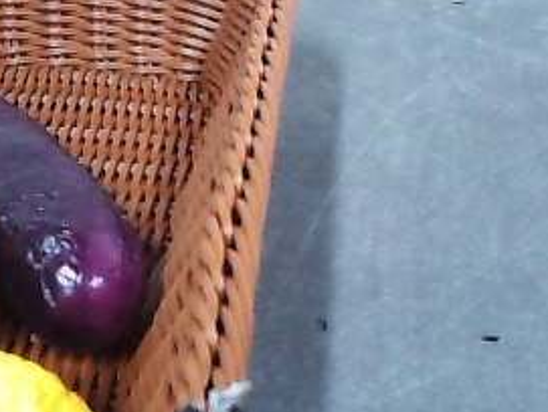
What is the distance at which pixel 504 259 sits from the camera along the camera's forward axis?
1.053ft

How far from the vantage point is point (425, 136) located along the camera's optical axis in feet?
1.247

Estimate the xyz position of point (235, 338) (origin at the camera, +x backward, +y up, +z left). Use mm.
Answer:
(-200, -29, 8)

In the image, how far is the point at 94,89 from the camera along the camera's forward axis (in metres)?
0.382

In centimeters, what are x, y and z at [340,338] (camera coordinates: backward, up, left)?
(-28.8, -4.2, -2.1)

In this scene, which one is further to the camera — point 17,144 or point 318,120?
point 318,120

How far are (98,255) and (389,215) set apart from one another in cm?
13.1

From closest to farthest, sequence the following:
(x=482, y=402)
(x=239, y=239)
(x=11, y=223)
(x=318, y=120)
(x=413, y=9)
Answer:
(x=239, y=239), (x=11, y=223), (x=482, y=402), (x=318, y=120), (x=413, y=9)

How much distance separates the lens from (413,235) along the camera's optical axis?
330 millimetres

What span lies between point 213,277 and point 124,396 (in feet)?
0.201

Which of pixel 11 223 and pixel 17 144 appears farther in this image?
pixel 17 144

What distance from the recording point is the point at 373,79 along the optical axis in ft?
1.357

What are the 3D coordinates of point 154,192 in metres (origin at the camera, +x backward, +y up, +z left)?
(-0.329, 0.005, 0.043)

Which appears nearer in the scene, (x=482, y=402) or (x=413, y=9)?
(x=482, y=402)

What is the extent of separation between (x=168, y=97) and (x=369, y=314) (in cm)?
13.7

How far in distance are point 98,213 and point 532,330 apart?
5.63 inches

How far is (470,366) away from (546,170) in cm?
11.3

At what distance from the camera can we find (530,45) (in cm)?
44.2

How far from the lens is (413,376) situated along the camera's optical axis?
27.8 centimetres

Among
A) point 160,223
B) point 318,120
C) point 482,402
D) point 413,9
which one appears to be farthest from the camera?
point 413,9

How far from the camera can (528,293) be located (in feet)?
1.012

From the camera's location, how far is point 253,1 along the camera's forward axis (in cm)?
34.4

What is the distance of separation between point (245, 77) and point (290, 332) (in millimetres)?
82
